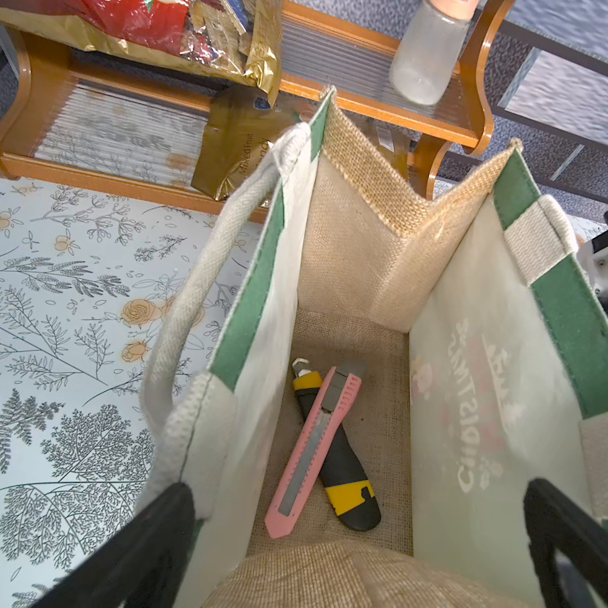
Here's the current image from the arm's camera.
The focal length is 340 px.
**Which way should the gripper move sideways to get away from the white strap handle seen at (276, 165), left or right?**
Right

**In this photo, which way must the white strap handle seen at (276, 165) travel vertically to reach the black-and-yellow knife seen at (347, 486): up or down?**
Down

**Using the white strap handle seen at (276, 165) as the baseline, is the black-and-yellow knife seen at (347, 486) closer to the camera or farther from it?**
Farther

